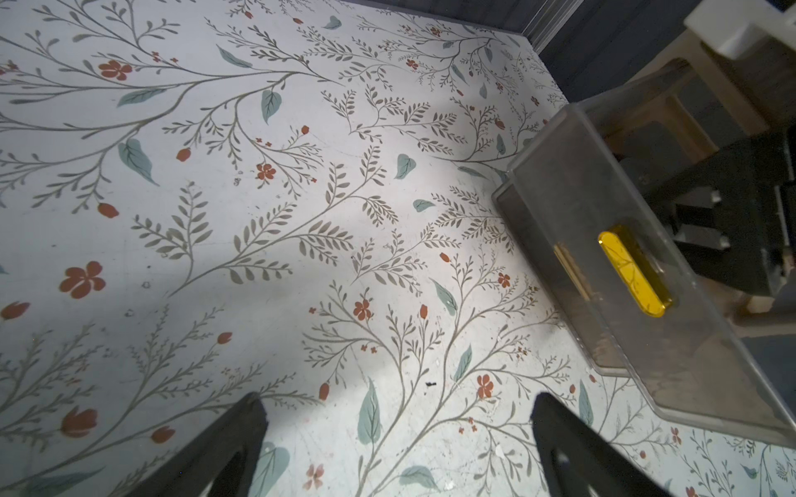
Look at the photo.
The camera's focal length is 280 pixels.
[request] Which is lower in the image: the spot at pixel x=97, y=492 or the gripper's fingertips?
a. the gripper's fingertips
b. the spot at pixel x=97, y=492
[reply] b
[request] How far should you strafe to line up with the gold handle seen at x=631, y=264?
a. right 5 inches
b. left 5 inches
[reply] a
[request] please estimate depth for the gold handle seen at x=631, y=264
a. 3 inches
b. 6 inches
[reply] b
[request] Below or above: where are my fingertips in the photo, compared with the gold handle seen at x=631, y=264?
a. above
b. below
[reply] b
